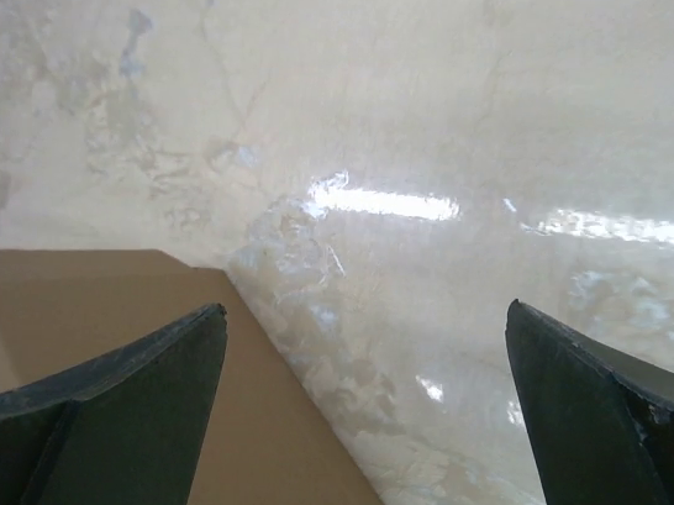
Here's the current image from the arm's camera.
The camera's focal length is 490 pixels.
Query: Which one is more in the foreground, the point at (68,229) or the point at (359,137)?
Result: point at (359,137)
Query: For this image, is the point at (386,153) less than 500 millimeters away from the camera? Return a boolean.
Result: true
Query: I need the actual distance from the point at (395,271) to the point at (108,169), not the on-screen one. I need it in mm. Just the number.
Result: 286
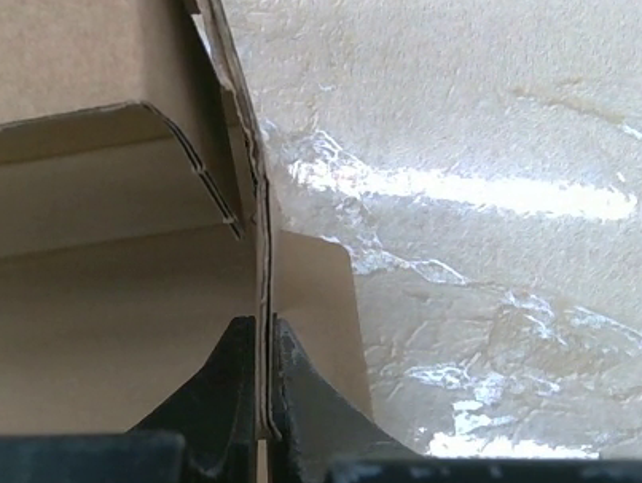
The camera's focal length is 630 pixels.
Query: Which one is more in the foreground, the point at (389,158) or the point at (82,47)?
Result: point at (82,47)
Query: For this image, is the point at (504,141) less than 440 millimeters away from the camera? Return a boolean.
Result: true
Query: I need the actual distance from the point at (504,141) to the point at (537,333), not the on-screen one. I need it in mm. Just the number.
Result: 58
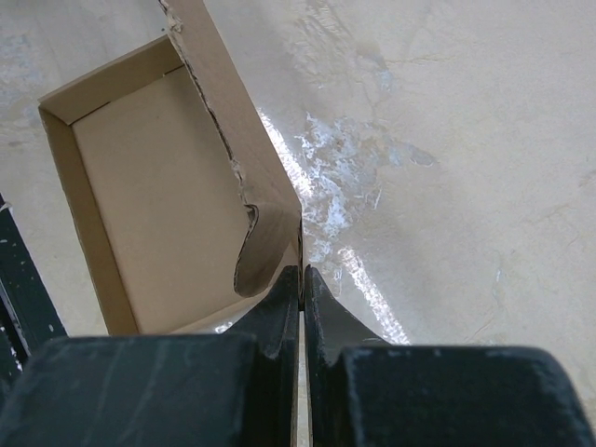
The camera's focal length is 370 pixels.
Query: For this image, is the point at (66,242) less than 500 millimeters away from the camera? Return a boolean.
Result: true
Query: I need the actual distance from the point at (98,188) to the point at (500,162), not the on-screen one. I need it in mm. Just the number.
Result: 332
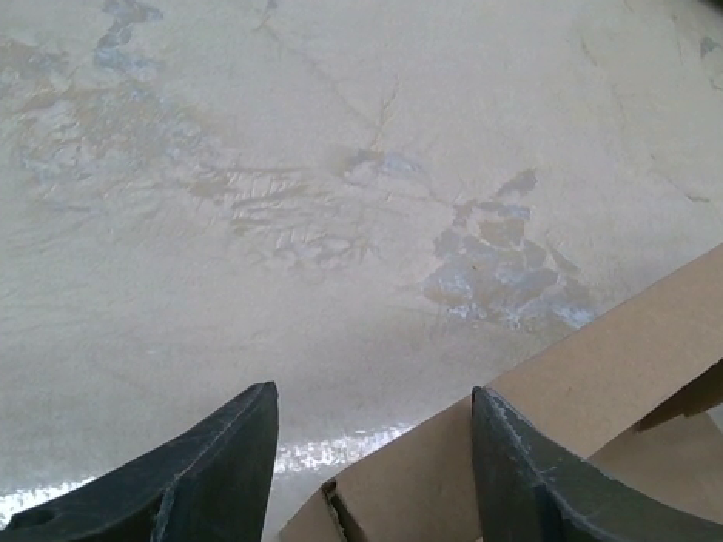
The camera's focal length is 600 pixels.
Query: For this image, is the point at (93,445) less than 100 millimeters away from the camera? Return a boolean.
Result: false
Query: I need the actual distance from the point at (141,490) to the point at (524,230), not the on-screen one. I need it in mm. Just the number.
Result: 292
